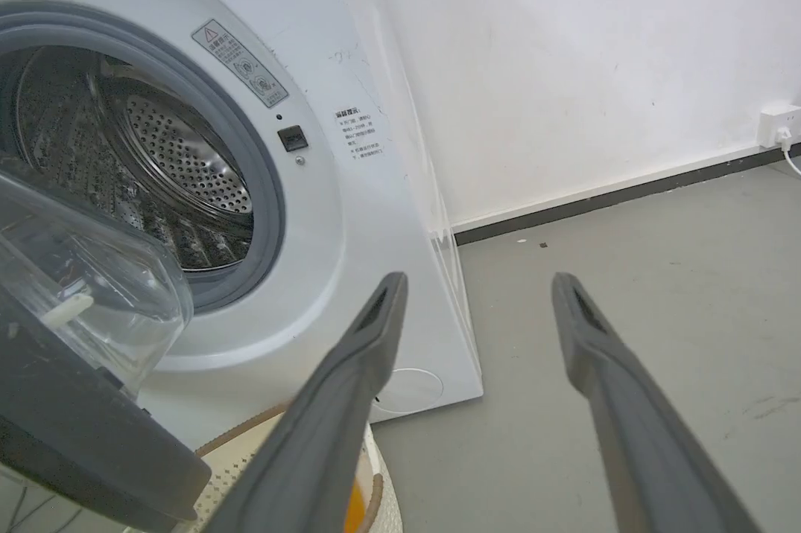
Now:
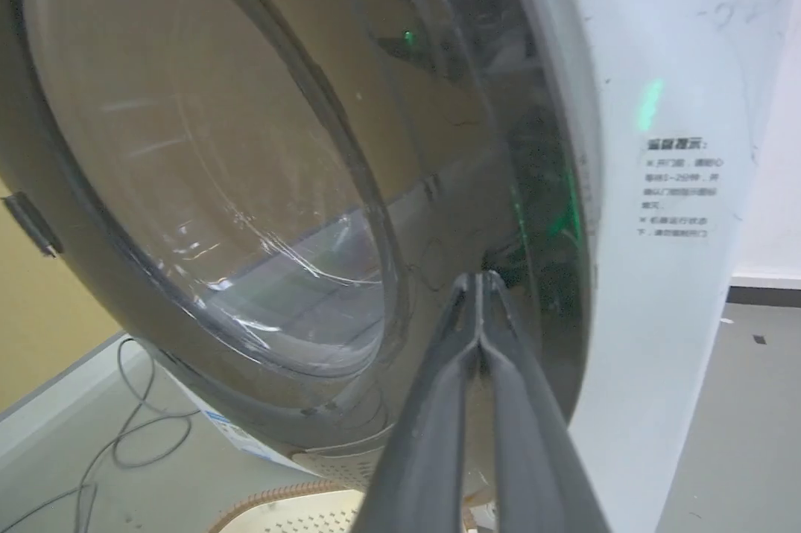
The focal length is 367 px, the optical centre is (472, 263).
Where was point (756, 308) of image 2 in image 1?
[540, 227]
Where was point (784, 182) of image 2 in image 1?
[519, 134]
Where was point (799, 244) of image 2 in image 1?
[546, 174]
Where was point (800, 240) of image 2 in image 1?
[546, 171]
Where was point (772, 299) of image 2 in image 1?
[547, 218]
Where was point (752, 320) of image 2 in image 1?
[538, 235]
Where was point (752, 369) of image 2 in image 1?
[539, 265]
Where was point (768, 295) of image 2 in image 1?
[543, 216]
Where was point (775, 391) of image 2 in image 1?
[553, 273]
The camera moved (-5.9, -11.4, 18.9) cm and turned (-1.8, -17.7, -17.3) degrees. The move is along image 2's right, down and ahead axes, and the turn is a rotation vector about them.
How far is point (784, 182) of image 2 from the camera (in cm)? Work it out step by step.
Match in image 1: (519, 134)
Lens distortion: too large to triangulate
Depth ≈ 59.0 cm
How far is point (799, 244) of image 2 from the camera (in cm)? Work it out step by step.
Match in image 1: (546, 174)
Lens distortion: too large to triangulate
Depth ≈ 63.5 cm
